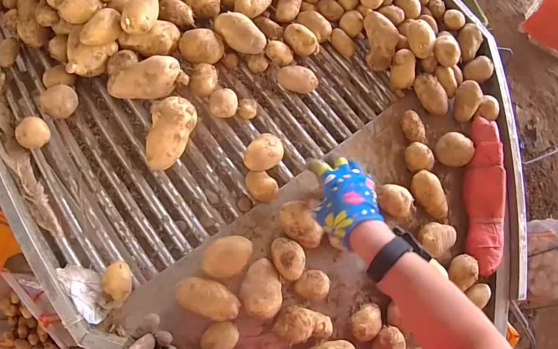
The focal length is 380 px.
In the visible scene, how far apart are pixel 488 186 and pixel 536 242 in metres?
0.715

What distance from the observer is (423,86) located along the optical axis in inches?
26.11

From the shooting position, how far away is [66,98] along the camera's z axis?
553mm

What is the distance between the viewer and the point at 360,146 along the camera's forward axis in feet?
2.146

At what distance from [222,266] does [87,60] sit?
1.358 feet

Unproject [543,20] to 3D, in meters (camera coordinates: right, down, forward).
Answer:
(1.855, -1.031, 1.952)

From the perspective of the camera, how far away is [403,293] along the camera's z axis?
41.1cm

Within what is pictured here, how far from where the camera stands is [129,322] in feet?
1.716

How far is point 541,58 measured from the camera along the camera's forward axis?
2132 millimetres

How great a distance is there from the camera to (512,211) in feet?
2.098

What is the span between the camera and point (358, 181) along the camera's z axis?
1.680ft

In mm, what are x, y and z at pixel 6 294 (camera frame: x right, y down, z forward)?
(-711, 326, 768)

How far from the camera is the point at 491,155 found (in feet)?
2.040

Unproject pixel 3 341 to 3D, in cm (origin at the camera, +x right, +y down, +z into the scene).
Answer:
(-70.5, 44.6, 71.8)
